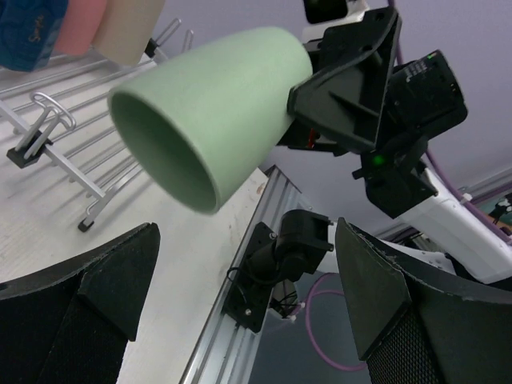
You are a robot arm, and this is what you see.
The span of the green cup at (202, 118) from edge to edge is 0.067 meters.
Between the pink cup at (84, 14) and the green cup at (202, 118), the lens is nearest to the green cup.
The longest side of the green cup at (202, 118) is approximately 0.110 meters.
